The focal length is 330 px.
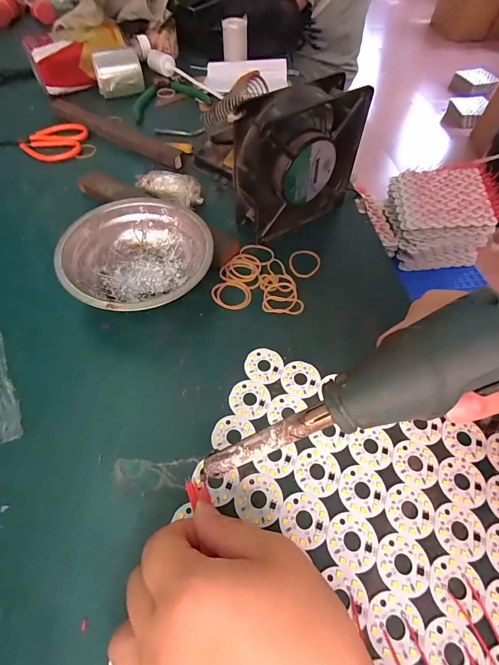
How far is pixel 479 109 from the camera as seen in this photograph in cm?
206.6

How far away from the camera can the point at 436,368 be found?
0.465ft

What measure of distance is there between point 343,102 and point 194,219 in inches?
6.36

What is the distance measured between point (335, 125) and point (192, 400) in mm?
269

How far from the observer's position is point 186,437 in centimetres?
23.7

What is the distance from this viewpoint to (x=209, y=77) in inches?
21.84

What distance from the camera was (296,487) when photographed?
22.1 cm

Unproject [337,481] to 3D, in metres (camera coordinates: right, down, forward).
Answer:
(0.059, 0.100, 0.223)

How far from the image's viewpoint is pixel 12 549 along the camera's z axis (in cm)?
19.8

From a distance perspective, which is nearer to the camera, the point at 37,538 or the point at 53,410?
the point at 37,538

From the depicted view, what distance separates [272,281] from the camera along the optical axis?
31.7cm

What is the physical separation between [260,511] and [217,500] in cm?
2.9

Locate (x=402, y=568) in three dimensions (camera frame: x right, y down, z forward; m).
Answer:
(0.091, 0.141, 0.198)

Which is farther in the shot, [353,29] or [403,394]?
[353,29]

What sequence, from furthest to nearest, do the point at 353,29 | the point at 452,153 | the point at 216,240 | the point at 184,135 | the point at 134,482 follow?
the point at 452,153
the point at 353,29
the point at 184,135
the point at 216,240
the point at 134,482

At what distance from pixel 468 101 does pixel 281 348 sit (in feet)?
8.685

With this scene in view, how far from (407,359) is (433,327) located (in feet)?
0.057

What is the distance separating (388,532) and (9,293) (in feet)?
1.179

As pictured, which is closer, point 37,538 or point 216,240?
point 37,538

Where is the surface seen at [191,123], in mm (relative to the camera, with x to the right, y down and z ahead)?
(-88, -319, 505)

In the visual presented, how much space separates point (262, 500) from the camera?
217mm

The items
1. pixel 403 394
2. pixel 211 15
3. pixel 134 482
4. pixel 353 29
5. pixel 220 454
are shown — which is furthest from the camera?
pixel 353 29

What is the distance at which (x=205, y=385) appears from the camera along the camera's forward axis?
260 millimetres
